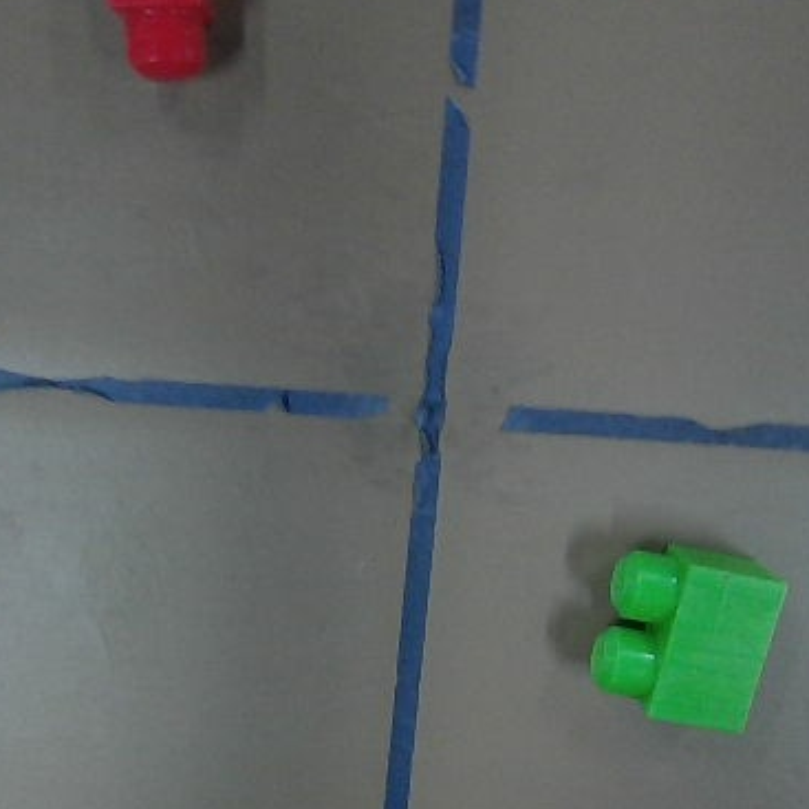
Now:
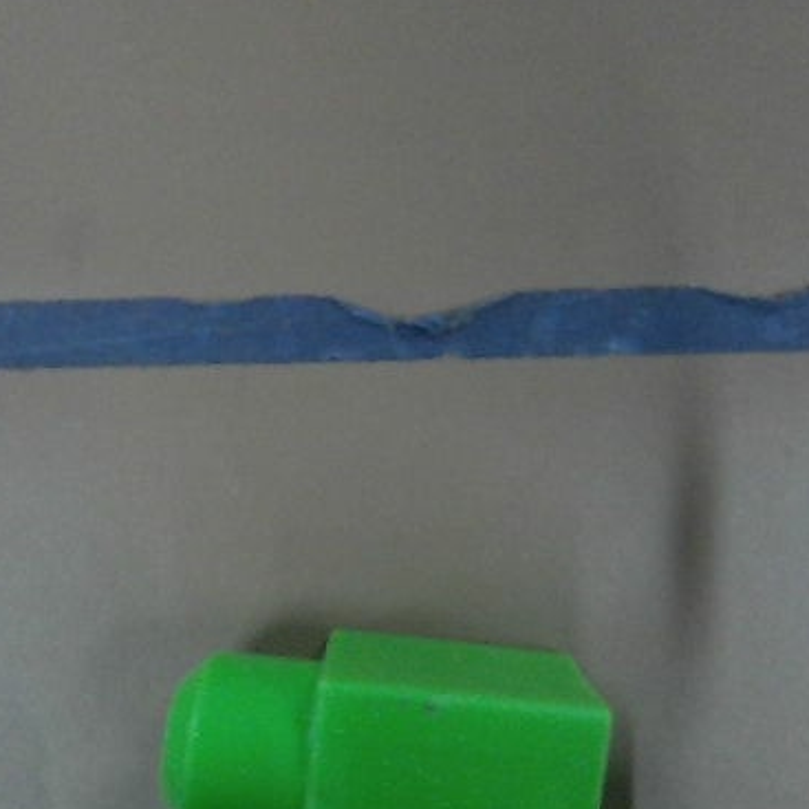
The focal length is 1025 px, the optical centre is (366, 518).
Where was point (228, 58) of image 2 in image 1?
[664, 325]
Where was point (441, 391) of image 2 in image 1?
[726, 457]
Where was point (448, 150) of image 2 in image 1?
[743, 367]
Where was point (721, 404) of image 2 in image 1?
out of view
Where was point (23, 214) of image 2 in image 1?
[575, 376]
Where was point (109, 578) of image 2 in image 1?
[584, 517]
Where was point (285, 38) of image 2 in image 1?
[688, 320]
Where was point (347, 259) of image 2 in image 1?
[697, 404]
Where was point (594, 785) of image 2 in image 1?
[777, 608]
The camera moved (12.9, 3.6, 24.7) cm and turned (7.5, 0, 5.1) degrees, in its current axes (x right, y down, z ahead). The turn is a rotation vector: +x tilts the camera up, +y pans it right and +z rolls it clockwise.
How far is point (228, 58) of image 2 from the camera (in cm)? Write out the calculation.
Same point in image 1: (664, 325)
Lens distortion: small
Corrected for the turn = (664, 325) rotated by (-7.5, 0, -5.1) degrees = (647, 436)
Parallax in x = 647 - 228 = 419 px
Pixels from centre = 647 - 366 = 281 px
Depth = (focal length × move right - pixels from centre × move ahead) / parallax = (1025 × 12.9 - 281 × 24.7) / 419 = (13222.5 - 6940.7) / 419 = 6281.8 / 419 = 15.0 cm
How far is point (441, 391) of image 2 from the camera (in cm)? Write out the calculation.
Same point in image 1: (726, 457)
Lens distortion: small
Corrected for the turn = (726, 457) rotated by (-7.5, 0, -5.1) degrees = (725, 559)
Parallax in x = 725 - 441 = 284 px
Pixels from centre = 725 - 366 = 359 px
Depth = (focal length × move right - pixels from centre × move ahead) / parallax = (1025 × 12.9 - 359 × 24.7) / 284 = (13222.5 - 8867.3) / 284 = 4355.2 / 284 = 15.3 cm
